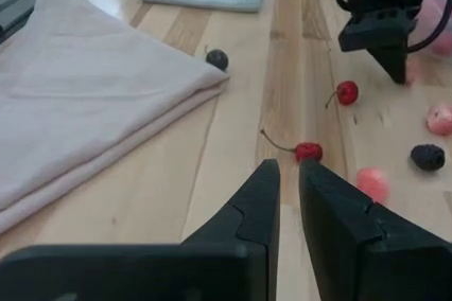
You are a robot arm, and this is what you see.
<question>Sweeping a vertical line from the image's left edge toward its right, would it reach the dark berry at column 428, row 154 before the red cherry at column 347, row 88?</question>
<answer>No</answer>
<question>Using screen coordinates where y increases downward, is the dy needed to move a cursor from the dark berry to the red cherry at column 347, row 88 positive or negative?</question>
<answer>Negative</answer>
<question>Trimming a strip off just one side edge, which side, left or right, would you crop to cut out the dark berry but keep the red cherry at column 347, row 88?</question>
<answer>Right</answer>
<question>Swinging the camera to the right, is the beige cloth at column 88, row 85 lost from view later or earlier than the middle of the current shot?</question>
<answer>Earlier</answer>
